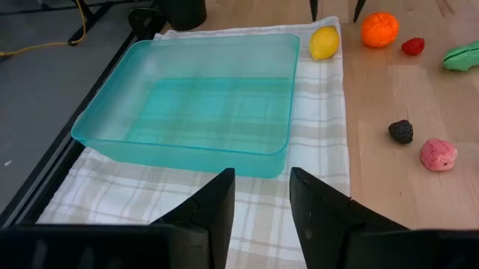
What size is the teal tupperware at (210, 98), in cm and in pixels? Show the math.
Physical span ~ 25.8 cm
Edges: (101, 86), (291, 107)
Apparent span = sqrt((291 - 101)**2 + (107 - 86)**2) = 191 px
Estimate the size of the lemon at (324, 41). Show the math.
Physical span ~ 4.5 cm
Edges: (324, 27), (324, 58)
Apparent span = 58 - 27 = 31 px
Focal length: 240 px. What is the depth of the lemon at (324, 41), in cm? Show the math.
Depth = focal length * physical span / apparent span = 240 * 4.5 / 31 = 34.8 cm
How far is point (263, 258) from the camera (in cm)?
23.1
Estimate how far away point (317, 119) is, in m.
0.308
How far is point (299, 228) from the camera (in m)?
0.091
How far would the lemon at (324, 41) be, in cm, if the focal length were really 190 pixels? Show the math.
Depth = focal length * physical span / apparent span = 190 * 4.5 / 31 = 27.6 cm
